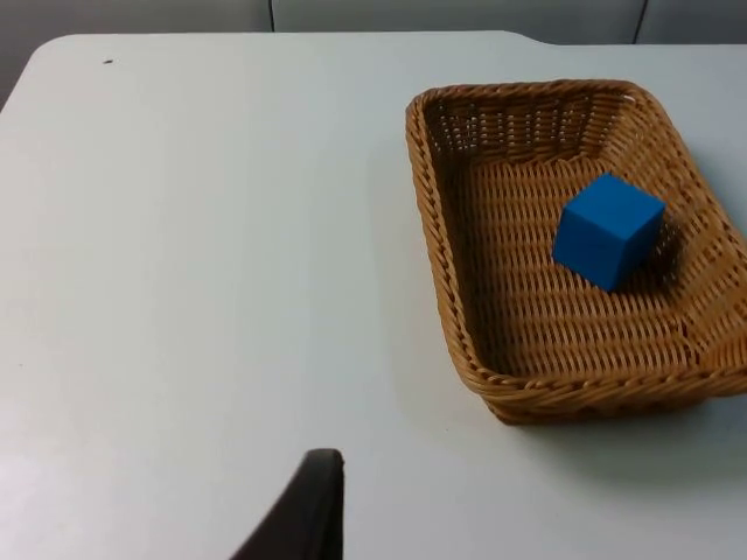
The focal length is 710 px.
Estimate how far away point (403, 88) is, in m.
0.689
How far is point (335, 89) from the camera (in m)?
0.688
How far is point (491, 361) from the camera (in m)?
0.467
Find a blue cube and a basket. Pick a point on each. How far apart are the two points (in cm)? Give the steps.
Blue cube: pixel (608, 230), depth ≈ 46.9 cm
Basket: pixel (553, 349), depth ≈ 47.3 cm
Difference across the image ≈ 8.5 cm
Depth difference = 47.3 - 46.9 = 0.4 cm
Straight-line distance = √(difference across the image² + depth difference²) = √(8.5² + 0.4²) = 8.5 cm
